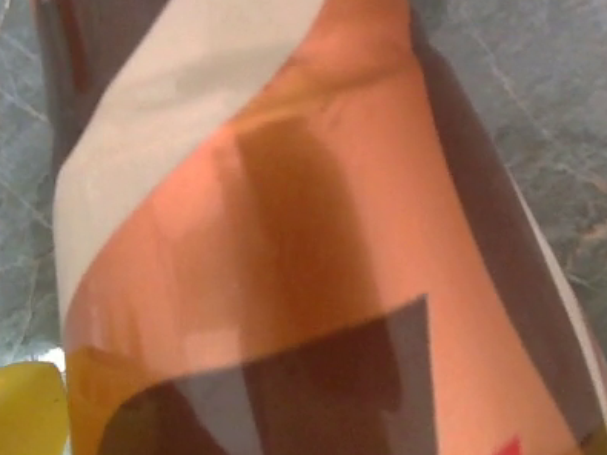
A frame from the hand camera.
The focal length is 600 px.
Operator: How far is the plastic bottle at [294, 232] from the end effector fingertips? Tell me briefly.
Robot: From the fingertips, the distance to the plastic bottle at [294, 232] comes to 0.049 m.
